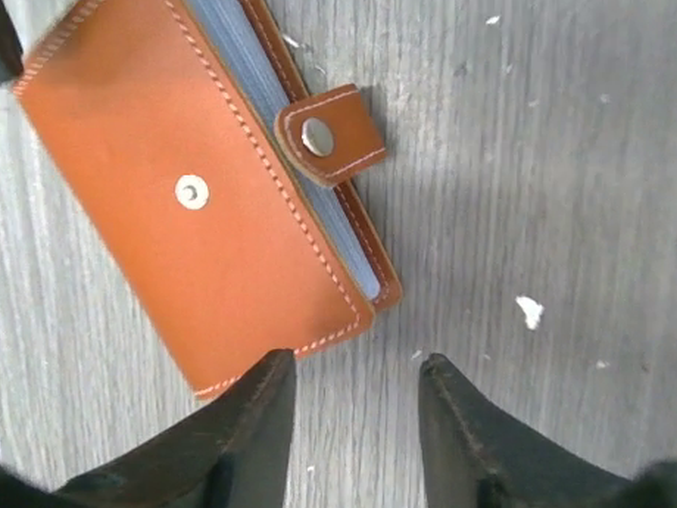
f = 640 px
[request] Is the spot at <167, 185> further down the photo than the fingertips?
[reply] No.
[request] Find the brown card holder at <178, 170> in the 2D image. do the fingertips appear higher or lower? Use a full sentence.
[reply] The fingertips are lower in the 2D image.
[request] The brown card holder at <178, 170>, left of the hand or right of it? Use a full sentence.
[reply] The side of the gripper that the brown card holder at <178, 170> is on is the left.
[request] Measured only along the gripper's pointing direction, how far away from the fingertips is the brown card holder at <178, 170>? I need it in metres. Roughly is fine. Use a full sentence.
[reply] The approach depth from the fingertips to the brown card holder at <178, 170> is about 0.04 m.
